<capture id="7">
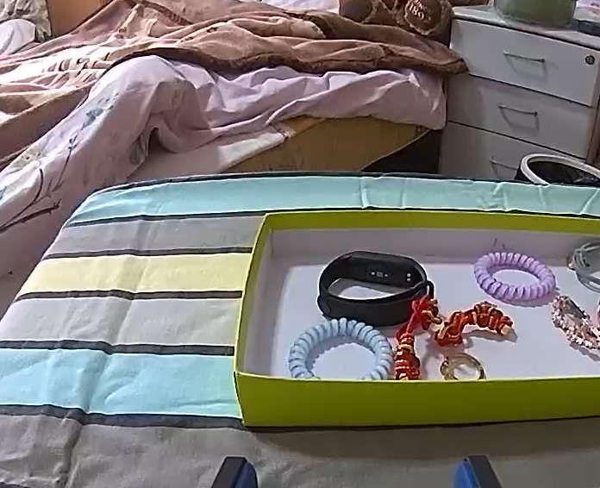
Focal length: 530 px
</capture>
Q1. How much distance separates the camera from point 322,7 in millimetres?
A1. 1567

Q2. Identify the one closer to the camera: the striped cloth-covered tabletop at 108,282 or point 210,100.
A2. striped cloth-covered tabletop at 108,282

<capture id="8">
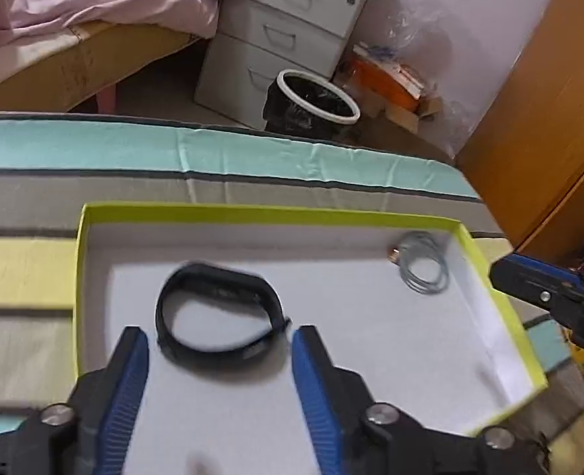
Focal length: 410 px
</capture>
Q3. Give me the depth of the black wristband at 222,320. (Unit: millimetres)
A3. 208

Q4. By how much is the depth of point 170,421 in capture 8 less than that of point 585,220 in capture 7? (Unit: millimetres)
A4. 179

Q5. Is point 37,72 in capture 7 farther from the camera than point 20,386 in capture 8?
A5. Yep.

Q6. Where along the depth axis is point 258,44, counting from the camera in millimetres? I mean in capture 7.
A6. 1071

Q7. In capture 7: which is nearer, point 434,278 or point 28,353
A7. point 28,353

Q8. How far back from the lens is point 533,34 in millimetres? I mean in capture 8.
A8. 1212

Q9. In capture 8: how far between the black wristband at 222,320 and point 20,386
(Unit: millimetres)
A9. 108

